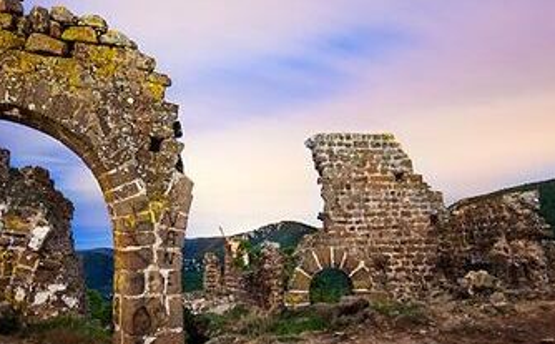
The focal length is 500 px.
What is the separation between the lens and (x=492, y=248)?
15092 millimetres

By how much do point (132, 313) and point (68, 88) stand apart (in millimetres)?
2539

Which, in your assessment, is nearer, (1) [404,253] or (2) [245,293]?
(1) [404,253]

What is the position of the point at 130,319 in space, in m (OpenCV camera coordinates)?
(-1.60, 1.61, 5.23)

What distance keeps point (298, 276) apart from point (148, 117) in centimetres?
952

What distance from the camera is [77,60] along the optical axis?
5273mm

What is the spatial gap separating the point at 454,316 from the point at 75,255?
28.1 feet

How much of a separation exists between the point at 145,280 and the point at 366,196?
35.1 feet

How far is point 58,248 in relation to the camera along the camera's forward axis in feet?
36.6

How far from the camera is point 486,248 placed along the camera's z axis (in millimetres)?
15253

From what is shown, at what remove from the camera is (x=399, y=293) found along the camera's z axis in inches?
597

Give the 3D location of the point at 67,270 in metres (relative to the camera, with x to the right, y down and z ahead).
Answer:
(-4.94, 2.32, 11.05)

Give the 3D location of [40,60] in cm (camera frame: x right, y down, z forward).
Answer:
(-254, -120, 499)

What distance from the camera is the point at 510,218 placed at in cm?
1504

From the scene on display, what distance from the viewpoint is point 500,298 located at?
13.0 m

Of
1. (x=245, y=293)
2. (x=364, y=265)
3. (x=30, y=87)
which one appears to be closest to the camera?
(x=30, y=87)

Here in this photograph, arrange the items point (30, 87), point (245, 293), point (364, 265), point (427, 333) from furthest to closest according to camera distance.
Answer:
1. point (245, 293)
2. point (364, 265)
3. point (427, 333)
4. point (30, 87)

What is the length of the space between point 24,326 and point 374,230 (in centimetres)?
986

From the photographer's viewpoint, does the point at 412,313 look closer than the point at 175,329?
No

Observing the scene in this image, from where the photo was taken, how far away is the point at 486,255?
49.8 feet

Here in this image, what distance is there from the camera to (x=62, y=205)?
466 inches

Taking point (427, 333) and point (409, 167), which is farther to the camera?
point (409, 167)

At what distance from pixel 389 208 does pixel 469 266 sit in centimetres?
259
